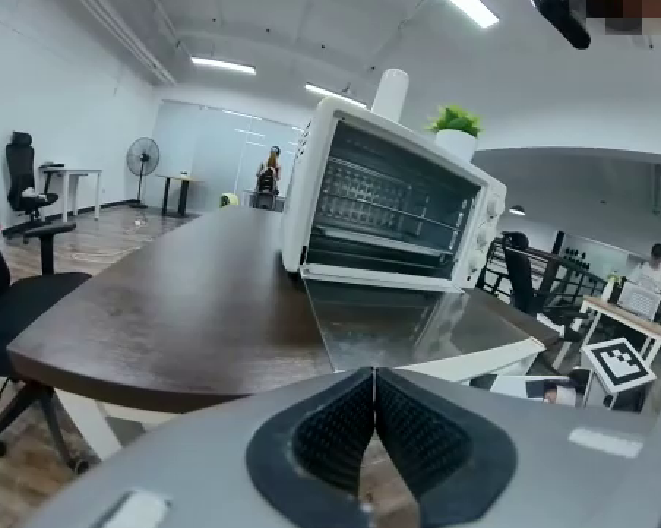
Q: Tell me the distance between the plant seen at [455, 122] and the surface at [261, 372]. Measure in m. Answer in JSON.
A: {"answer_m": 0.58}
Q: Work out how far the plant seen at [455, 122] is from the camera's viewpoint. Measure in m. Answer in JSON.
A: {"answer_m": 0.40}
Q: For this photo, is the surface at [261, 372] or the surface at [214, 195] closer to the camera? Answer in JSON.
A: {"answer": "surface at [261, 372]"}
Q: What depth does the camera see the surface at [196, 113] at (m)? Answer in JSON.
A: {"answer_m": 3.90}
Q: Is the surface at [397, 94] or the surface at [189, 196] the nearer one? Answer in JSON.
A: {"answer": "surface at [397, 94]"}
